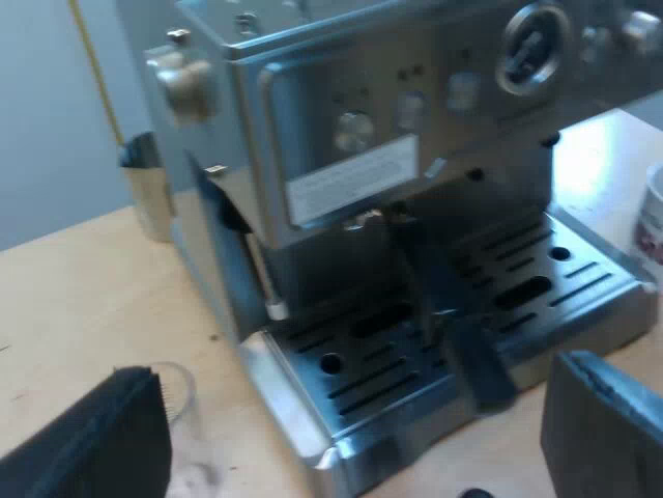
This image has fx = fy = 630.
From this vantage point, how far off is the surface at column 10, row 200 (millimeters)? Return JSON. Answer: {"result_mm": 941}
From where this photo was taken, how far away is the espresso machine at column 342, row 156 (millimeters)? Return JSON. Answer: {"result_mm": 279}
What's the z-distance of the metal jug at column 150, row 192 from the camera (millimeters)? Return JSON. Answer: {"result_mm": 604}
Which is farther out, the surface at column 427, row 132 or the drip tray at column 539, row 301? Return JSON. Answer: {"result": "drip tray at column 539, row 301"}
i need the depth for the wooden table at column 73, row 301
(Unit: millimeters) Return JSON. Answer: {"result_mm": 596}
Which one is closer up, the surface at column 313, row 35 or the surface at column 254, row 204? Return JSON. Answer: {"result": "surface at column 313, row 35"}
